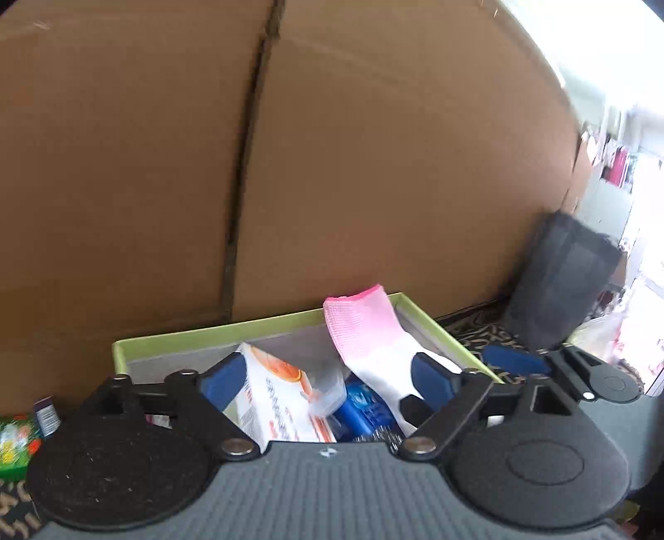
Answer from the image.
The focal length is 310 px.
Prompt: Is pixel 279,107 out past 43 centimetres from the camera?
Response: no

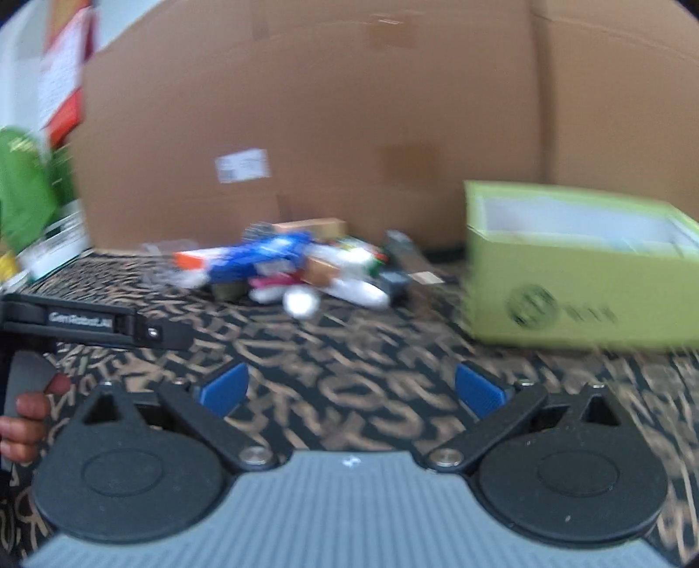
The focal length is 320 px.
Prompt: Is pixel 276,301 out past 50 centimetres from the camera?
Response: no

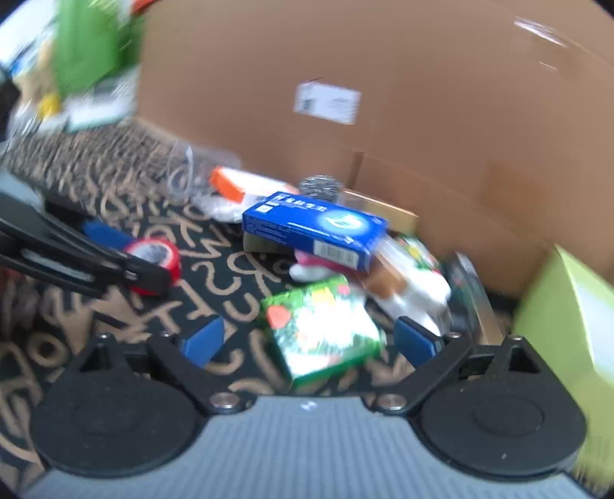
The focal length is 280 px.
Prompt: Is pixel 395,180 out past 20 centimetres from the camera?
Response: yes

